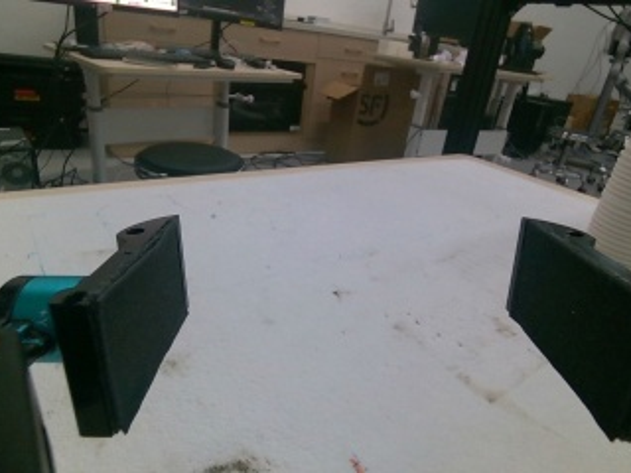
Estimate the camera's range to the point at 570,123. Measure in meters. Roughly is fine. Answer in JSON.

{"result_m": 3.5}

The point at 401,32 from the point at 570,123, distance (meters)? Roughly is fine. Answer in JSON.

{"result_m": 1.6}

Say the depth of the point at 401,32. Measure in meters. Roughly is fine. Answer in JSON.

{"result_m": 3.1}

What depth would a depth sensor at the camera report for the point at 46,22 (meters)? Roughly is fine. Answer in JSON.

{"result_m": 2.4}

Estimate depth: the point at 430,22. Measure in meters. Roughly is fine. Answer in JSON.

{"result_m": 2.4}

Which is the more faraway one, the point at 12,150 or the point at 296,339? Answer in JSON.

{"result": "point at 12,150"}

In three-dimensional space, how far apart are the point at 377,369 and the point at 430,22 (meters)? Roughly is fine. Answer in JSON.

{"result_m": 2.6}

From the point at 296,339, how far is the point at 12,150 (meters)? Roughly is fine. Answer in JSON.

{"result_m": 1.6}

